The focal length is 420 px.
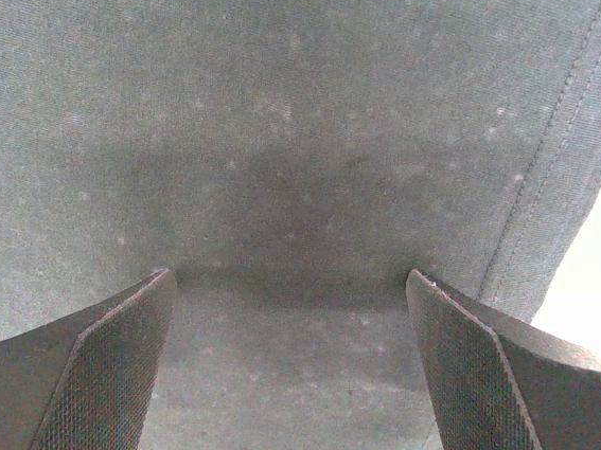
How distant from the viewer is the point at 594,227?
0.469 feet

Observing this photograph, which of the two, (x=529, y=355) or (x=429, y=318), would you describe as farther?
(x=429, y=318)

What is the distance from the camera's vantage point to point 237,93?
12.9cm

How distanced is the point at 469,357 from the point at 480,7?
95 millimetres

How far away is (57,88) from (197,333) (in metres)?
0.102

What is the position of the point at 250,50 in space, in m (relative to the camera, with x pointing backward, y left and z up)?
(-0.124, 0.015, 0.052)

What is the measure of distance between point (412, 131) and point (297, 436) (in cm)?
14.8

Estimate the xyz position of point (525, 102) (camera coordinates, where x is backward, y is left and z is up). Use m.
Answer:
(-0.128, -0.069, 0.038)

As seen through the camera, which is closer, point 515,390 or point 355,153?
point 515,390

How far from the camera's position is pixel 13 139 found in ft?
0.454

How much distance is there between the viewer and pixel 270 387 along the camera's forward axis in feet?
0.596

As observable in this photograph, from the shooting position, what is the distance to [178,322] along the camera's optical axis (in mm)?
167

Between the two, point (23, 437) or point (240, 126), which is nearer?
point (23, 437)

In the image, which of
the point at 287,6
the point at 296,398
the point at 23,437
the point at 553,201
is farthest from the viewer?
the point at 296,398

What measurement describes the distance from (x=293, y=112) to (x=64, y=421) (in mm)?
100

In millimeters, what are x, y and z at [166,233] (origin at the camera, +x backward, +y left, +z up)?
(-151, 49, -3)

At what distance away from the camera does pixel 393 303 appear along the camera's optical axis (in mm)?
160

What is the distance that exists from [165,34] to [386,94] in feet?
0.225

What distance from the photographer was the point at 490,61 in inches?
4.85

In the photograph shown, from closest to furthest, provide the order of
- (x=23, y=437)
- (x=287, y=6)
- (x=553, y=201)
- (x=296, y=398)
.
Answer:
(x=23, y=437) → (x=287, y=6) → (x=553, y=201) → (x=296, y=398)

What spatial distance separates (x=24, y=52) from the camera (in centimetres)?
12.6

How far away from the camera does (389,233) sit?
0.148 m

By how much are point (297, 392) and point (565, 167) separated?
136 millimetres
